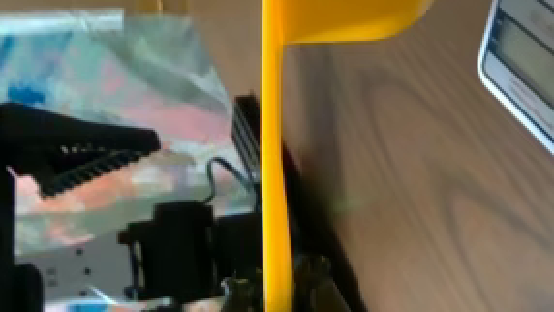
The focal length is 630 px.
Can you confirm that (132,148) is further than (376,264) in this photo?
No

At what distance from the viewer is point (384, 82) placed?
1.469 ft

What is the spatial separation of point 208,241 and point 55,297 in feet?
0.444

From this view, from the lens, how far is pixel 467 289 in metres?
0.385

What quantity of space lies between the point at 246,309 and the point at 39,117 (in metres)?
0.256

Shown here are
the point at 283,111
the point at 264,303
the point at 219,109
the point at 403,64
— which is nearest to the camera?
the point at 264,303

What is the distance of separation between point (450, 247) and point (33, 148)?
251 millimetres

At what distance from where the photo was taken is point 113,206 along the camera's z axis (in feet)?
4.228

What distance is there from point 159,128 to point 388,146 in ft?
2.639

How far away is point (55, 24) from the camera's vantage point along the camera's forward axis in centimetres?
99.5

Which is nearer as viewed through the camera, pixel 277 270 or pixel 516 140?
pixel 277 270

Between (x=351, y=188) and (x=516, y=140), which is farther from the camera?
(x=351, y=188)

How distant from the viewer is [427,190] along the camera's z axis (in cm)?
41.3

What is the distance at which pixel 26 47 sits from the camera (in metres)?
1.006

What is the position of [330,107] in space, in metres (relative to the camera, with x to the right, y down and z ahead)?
(0.046, -0.042, 0.542)

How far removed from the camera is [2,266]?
0.294 m

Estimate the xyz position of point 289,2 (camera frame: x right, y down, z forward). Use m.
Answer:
(0.002, -0.026, 0.104)

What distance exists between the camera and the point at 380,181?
47.1 cm

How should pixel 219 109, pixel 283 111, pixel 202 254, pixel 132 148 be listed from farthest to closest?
pixel 219 109, pixel 283 111, pixel 202 254, pixel 132 148

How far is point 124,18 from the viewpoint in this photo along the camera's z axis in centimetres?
102.5

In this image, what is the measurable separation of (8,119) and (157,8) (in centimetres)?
76.7

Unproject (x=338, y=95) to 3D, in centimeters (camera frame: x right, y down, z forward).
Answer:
(5.1, -5.1, 52.3)

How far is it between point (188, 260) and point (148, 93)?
2.113 feet
